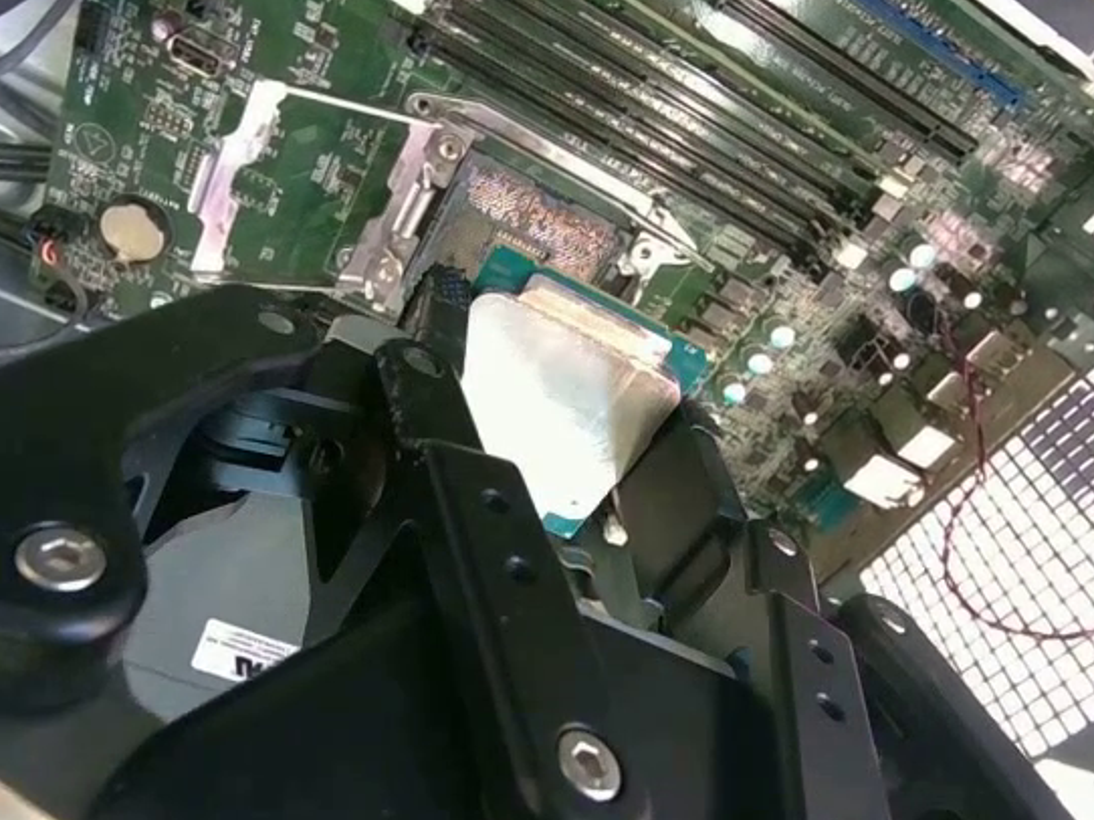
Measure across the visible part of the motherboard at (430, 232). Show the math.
True size ≈ 31.6 cm
Endpoints: (41, 232), (1042, 232)
Size in the image = 1042 - 41 = 1001 px
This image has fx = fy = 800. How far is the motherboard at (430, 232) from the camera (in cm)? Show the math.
Depth = focal length × true size / size in the image = 800 × 31.6 / 1001 = 25.3 cm
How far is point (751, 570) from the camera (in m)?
0.11
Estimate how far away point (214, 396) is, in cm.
8.8
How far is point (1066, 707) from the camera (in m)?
0.21
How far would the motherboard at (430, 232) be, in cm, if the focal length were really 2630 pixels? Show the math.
Depth = focal length × true size / size in the image = 2630 × 31.6 / 1001 = 83.0 cm
